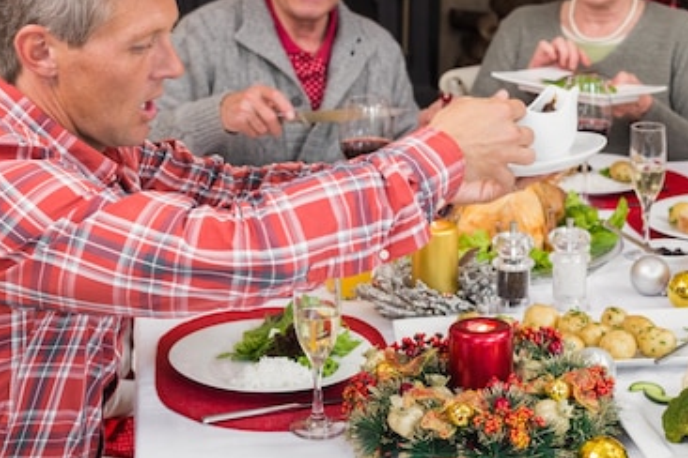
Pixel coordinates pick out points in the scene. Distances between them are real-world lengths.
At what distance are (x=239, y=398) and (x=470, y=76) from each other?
2068 mm

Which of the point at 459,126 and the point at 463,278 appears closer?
the point at 459,126

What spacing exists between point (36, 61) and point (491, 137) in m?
0.54

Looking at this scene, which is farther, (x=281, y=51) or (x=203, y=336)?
(x=281, y=51)

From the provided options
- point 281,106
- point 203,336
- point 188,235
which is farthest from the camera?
point 281,106

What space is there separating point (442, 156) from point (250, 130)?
103 centimetres

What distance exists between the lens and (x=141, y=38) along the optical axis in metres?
1.77

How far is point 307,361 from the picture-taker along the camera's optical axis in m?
1.97

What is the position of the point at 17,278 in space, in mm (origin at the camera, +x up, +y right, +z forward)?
(-53, -351, 1666)

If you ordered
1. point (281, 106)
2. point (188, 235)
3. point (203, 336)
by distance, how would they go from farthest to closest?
point (281, 106), point (203, 336), point (188, 235)

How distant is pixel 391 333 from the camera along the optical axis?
2150 mm

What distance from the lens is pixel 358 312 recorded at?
2228 mm

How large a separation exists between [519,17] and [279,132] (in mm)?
982

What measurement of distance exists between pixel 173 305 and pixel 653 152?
3.60 ft

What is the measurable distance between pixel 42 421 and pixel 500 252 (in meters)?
0.70

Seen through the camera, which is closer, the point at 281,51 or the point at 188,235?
the point at 188,235

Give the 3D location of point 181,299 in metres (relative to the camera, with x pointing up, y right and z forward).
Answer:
(-0.07, -0.17, 1.64)

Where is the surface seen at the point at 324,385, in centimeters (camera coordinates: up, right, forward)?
(-20, -2, 192)

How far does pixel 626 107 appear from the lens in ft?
10.2

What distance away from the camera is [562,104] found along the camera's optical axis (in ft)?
6.82

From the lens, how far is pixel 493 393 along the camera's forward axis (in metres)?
1.72

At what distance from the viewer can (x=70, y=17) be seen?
68.2 inches

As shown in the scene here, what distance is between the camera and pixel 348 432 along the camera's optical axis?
177cm
